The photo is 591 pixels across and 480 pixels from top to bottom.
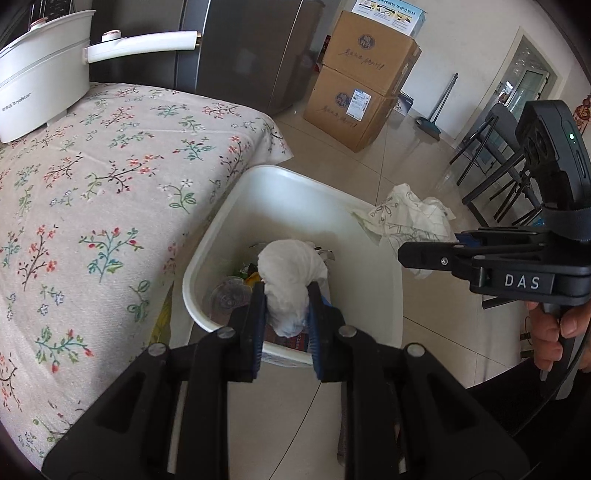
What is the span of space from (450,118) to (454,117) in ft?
0.177

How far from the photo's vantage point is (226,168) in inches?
8.10

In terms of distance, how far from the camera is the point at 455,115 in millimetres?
1687

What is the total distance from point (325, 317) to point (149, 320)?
0.130 meters

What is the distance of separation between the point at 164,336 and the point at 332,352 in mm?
176

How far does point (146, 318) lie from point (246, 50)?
1.959 ft

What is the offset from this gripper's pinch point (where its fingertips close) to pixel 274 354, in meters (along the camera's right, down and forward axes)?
(-0.008, 0.063, 0.033)

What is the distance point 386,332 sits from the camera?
0.703 ft

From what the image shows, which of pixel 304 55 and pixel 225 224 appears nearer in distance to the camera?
pixel 225 224

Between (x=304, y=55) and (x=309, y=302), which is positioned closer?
(x=309, y=302)

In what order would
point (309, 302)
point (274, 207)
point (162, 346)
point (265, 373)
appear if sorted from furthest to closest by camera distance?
point (265, 373) > point (274, 207) > point (309, 302) > point (162, 346)

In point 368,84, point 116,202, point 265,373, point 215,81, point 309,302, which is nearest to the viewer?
point 309,302

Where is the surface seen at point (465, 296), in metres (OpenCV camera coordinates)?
(0.695, 0.247, 0.649)

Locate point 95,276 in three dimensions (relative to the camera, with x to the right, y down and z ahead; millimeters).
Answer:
(-124, 29, 108)

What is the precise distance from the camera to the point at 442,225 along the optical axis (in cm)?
13.3

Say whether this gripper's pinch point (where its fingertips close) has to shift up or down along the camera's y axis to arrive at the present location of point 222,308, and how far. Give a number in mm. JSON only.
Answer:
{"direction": "down", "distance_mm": 45}

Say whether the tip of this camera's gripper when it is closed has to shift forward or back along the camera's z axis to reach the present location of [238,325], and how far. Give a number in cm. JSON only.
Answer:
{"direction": "back", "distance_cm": 4.8}

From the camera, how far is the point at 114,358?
0.304ft

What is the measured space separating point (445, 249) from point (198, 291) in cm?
19.9

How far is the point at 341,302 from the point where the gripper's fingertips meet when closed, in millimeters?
261

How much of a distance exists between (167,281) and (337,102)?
98.5cm

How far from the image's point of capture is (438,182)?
1129 mm

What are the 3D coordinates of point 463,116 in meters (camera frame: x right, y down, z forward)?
(1.918, -1.246, 1.640)

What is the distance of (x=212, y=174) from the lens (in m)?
0.190

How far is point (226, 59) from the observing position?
393mm

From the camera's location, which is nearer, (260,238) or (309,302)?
(309,302)

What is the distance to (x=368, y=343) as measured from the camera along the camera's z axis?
0.067 m
